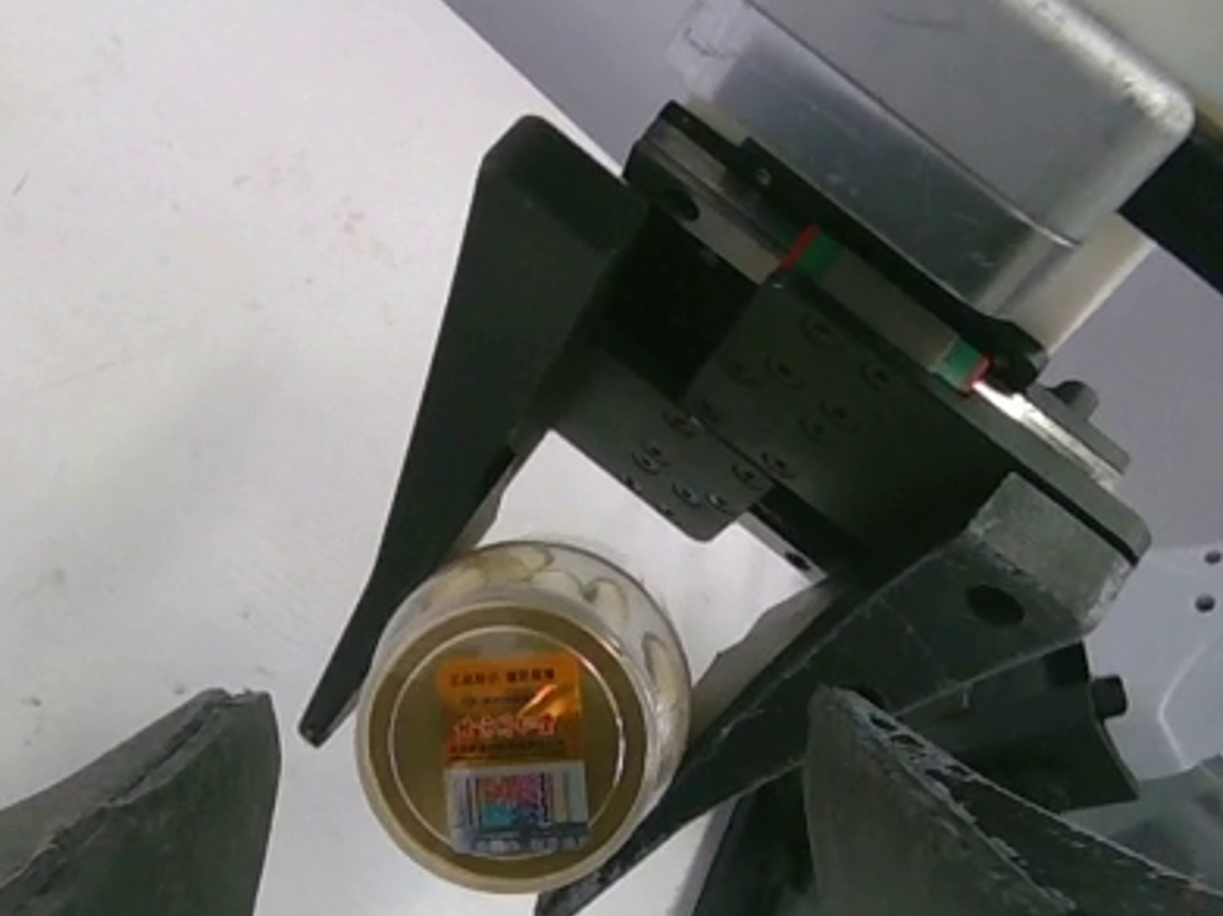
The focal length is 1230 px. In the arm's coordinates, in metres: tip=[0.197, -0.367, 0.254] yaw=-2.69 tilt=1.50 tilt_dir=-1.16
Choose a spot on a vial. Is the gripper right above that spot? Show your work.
Vial: pixel (527, 686)
Going straight down, the gripper lands at: (491, 746)
Error right in the image ≈ 0.002 m
Error up in the image ≈ 0.007 m
Image right, in the arm's axes = (cos(yaw), sin(yaw)) = (cos(-2.69), sin(-2.69)) = (-0.900, -0.436)
Image up, in the arm's axes = (-sin(yaw), cos(yaw)) = (0.436, -0.900)
Move = error right × image right + error up × image up = 0.002 × (-0.900, -0.436) + 0.007 × (0.436, -0.900) = (0.001, -0.007) m
Goal = tip + move = (0.197, -0.367) + (0.001, -0.007) = (0.198, -0.374) m
Distance to move = √(0.001² + (-0.007)²) = 0.007 m
Lined up (within 0.02 m)? 0.007 < 0.02, so yes
